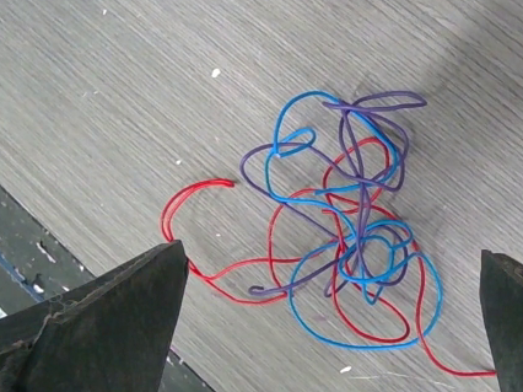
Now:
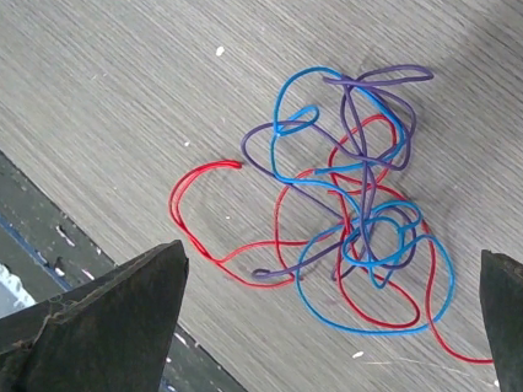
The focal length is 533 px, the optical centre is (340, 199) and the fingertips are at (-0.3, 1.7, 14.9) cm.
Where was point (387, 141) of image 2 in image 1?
[380, 163]
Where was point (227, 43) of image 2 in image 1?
[223, 66]
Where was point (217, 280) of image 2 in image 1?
[205, 297]
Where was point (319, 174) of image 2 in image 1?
[315, 194]
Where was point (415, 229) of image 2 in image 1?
[406, 247]
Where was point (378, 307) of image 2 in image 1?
[367, 323]
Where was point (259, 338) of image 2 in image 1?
[246, 354]
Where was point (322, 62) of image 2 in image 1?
[318, 86]
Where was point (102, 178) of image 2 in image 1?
[88, 195]
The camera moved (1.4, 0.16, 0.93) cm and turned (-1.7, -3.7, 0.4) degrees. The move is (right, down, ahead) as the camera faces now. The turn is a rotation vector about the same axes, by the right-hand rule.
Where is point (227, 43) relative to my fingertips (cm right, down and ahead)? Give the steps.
Same point in image 1: (223, 66)
Lens distortion: small
With the camera's turn undone = (223, 66) rotated by (1.7, 3.7, -0.4) degrees = (257, 51)
Shift in x = 257 - 227 = 30 px
Pixels from centre = 257 - 340 = -83 px
Depth = (focal length * move right - pixels from centre * move ahead) / shift = (533 * 1.4 - (-83) * 0.93) / 30 = (746.2 - (-77.19)) / 30 = 823.39 / 30 = 27.4 cm
Right of the camera = (x - centre x) * depth / focal length = (227 - 340) * 27.4 / 533 = -5.8 cm
Down from the camera = (y - centre y) * depth / focal length = (43 - 199) * 27.4 / 533 = -8.0 cm
From the fingertips = (right, down, depth) - fingertips = (-5.8, -8.0, 27.4) - (-0.3, 1.7, 14.9) = (-5.5, -9.7, 12.5) cm
Is that point where the fingertips would close? no
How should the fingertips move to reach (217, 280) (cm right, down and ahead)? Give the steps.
Same point in image 1: (205, 297)
Lens distortion: small
With the camera's turn undone = (205, 297) rotated by (1.7, 3.7, -0.4) degrees = (242, 280)
Shift in x = 242 - 217 = 25 px
Pixels from centre = 242 - 340 = -98 px
Depth = (focal length * move right - pixels from centre * move ahead) / shift = (533 * 1.4 - (-98) * 0.93) / 25 = (746.2 - (-91.14)) / 25 = 837.34 / 25 = 33.5 cm
Right of the camera = (x - centre x) * depth / focal length = (217 - 340) * 33.5 / 533 = -7.7 cm
Down from the camera = (y - centre y) * depth / focal length = (280 - 199) * 33.5 / 533 = 5.1 cm
From the fingertips = (right, down, depth) - fingertips = (-7.7, 5.1, 33.5) - (-0.3, 1.7, 14.9) = (-7.4, 3.4, 18.6) cm
Is that point where the fingertips would close? no
